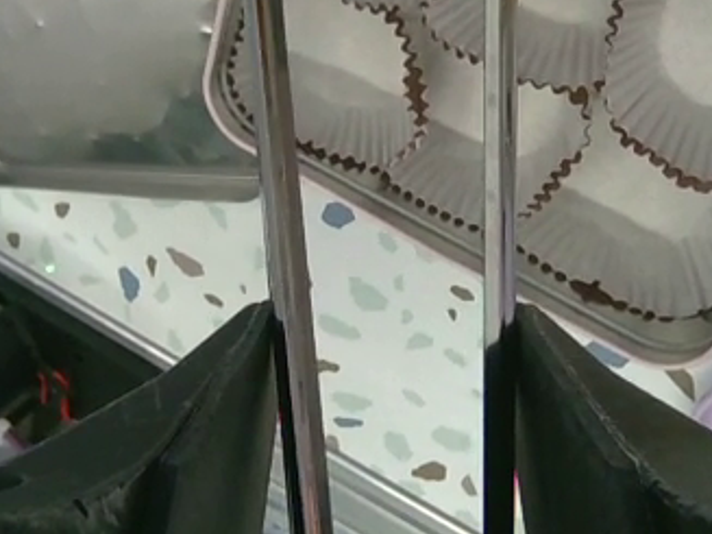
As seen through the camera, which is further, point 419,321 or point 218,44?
point 419,321

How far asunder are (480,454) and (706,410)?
0.11 meters

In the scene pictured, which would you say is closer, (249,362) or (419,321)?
(249,362)

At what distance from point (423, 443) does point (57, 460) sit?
0.34 meters

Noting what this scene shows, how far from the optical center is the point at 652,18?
0.24 meters

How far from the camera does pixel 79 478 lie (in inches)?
2.99

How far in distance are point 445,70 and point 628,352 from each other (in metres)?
0.11

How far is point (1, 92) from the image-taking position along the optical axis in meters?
0.40

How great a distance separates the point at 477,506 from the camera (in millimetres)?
415

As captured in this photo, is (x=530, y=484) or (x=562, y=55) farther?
(x=562, y=55)

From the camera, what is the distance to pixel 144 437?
89 mm

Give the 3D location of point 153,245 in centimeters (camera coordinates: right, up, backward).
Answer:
(-9.6, 1.1, -41.5)

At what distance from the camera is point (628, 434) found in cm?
8.7

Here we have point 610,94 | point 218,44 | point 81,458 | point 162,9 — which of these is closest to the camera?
point 81,458

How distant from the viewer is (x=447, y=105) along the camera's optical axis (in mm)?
289

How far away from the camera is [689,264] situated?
280 millimetres

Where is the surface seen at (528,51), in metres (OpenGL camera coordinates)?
(0.052, 0.065, -0.253)

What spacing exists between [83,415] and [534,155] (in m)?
0.34

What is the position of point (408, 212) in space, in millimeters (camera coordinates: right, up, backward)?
(18, 18, -286)

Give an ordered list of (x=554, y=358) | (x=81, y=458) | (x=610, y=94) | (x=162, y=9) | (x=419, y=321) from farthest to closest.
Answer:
(x=419, y=321) > (x=162, y=9) > (x=610, y=94) > (x=554, y=358) > (x=81, y=458)

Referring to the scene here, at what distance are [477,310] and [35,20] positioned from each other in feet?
0.74

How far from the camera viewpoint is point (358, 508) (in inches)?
17.84

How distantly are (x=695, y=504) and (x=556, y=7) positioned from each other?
0.21 m
